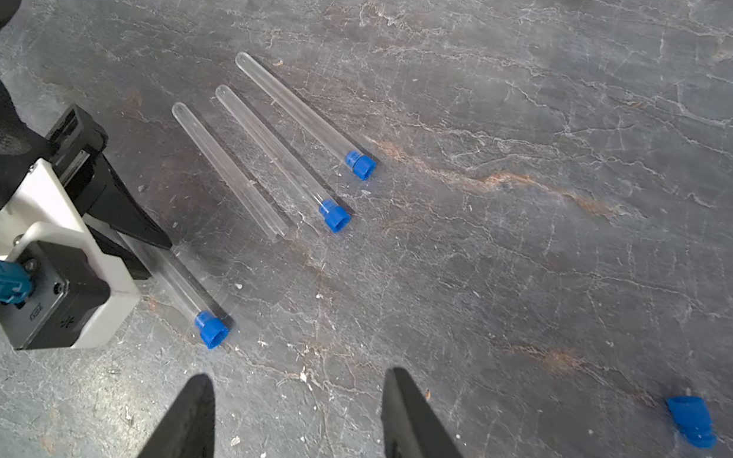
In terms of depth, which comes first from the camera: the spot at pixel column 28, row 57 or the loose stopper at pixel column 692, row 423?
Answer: The loose stopper at pixel column 692, row 423
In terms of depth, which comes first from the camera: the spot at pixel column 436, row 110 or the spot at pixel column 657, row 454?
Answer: The spot at pixel column 657, row 454
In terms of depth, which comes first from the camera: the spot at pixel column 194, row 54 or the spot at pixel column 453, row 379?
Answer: The spot at pixel column 453, row 379
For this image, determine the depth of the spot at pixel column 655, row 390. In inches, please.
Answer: 10.8 in
